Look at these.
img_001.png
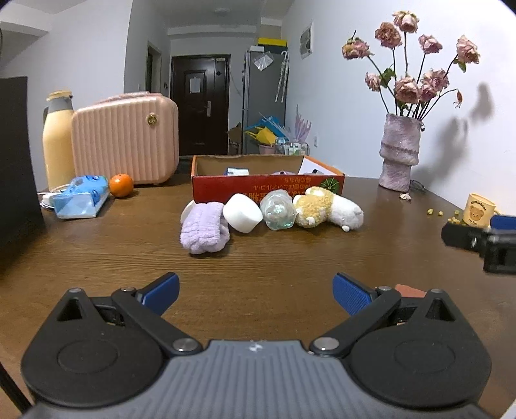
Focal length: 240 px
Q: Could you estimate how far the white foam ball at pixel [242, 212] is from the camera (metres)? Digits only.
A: 0.371
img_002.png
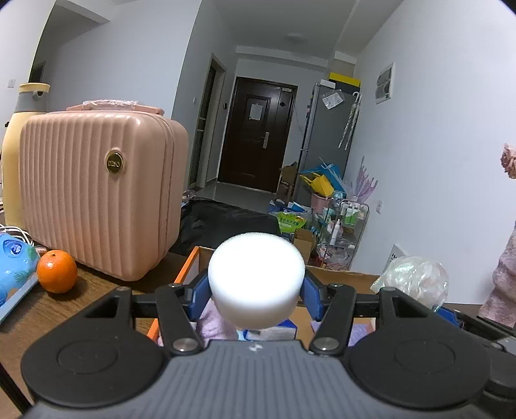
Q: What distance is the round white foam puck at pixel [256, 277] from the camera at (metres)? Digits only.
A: 0.125
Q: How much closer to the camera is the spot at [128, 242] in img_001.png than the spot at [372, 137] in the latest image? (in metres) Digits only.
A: 1.598
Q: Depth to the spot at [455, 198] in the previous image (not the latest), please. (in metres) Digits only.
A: 0.615
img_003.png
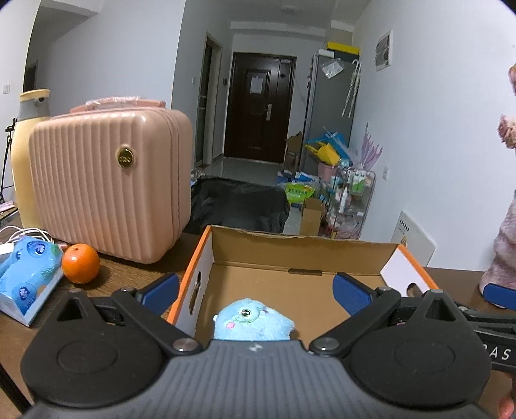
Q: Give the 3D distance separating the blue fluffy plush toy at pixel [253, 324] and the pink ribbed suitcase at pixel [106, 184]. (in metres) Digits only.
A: 0.265
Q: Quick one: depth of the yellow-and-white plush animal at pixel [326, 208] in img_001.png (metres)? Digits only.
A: 0.411
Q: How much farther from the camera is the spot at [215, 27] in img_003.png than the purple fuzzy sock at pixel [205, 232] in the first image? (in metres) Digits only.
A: 2.423
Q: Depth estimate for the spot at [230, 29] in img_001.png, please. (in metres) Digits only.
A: 3.576
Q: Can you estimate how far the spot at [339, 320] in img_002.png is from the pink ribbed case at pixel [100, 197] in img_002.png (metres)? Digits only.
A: 0.298
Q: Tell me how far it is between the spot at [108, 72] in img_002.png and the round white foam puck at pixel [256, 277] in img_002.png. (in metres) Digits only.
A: 3.273
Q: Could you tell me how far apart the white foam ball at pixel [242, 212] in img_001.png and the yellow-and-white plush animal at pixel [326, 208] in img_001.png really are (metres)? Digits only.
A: 0.149
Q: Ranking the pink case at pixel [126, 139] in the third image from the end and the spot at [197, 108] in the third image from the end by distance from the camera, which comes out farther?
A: spot at [197, 108] in the third image from the end
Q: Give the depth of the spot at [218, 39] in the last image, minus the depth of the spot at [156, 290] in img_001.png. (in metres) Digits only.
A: 2.910
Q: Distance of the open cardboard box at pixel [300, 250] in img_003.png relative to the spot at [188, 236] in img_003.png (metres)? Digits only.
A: 0.217
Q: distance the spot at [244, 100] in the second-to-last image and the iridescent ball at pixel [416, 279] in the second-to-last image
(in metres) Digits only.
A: 4.711
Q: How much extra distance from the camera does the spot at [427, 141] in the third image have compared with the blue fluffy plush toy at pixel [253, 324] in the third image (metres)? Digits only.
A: 0.778
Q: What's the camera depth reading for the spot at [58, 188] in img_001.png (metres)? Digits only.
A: 0.522
